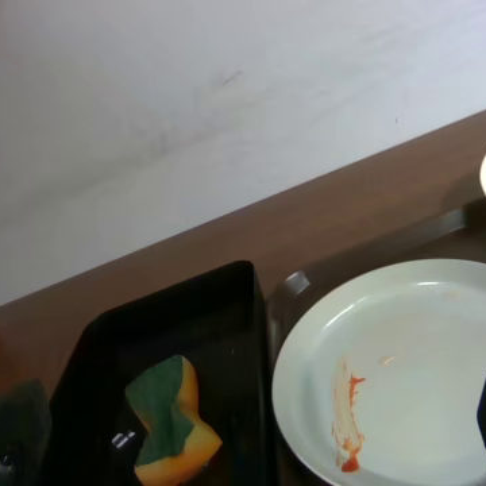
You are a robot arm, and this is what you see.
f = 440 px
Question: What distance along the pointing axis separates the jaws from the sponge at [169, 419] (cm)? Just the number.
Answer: 15.2

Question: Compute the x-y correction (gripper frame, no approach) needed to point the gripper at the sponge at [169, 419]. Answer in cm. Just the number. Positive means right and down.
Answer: [-6.9, 17.4]

